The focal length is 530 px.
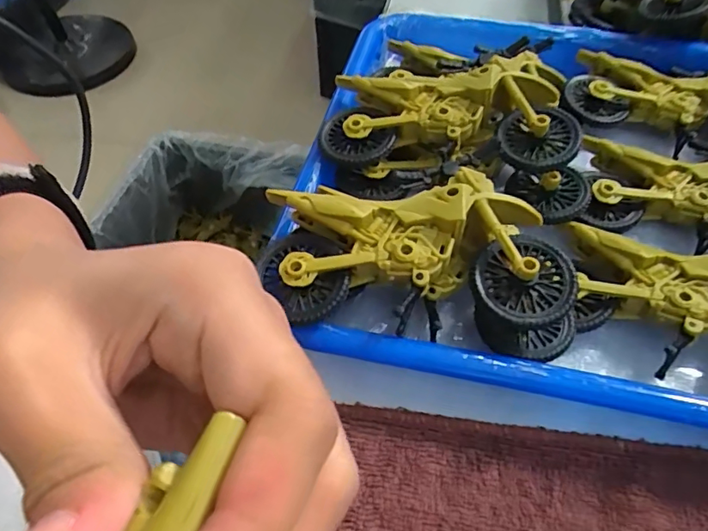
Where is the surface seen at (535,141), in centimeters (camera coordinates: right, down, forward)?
(8.3, -5.7, 24.1)

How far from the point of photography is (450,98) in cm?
24.9

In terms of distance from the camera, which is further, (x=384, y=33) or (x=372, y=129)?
(x=384, y=33)

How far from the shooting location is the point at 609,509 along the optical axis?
18.3cm

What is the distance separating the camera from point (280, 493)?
8.6cm

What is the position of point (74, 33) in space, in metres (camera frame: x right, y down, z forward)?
(-0.943, -0.784, 1.776)

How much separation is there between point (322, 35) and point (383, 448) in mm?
1419

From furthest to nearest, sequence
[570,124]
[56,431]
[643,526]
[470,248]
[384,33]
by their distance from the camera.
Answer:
[384,33], [570,124], [470,248], [643,526], [56,431]

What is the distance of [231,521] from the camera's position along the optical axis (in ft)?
0.268

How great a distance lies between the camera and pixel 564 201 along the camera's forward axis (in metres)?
0.249

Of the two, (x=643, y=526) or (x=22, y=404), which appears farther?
(x=643, y=526)

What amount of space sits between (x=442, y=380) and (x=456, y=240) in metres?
0.053

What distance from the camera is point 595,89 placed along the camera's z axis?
0.287 m

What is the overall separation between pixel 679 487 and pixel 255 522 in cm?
17.3

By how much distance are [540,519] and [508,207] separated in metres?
0.113

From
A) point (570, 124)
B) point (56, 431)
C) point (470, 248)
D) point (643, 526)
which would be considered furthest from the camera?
point (570, 124)

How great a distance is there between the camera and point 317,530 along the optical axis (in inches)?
3.99

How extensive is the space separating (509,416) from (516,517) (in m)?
0.034

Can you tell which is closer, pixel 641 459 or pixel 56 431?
pixel 56 431

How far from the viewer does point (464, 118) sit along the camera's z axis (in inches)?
9.73

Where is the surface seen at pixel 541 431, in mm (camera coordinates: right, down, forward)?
(71, 63, 200)

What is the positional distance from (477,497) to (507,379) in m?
0.043

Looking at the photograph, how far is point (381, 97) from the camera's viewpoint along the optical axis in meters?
0.263
